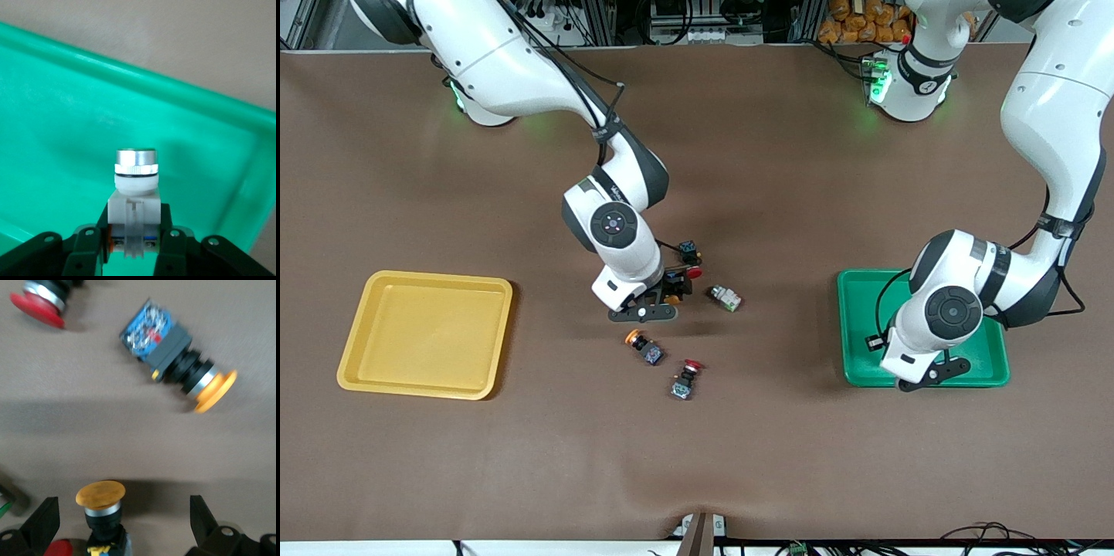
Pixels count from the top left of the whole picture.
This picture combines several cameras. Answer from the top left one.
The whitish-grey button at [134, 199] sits twelve centimetres from the camera.
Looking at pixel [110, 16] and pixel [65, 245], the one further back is pixel [110, 16].
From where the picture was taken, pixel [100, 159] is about twenty-one centimetres away.
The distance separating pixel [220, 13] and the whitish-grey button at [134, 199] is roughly fifteen centimetres.
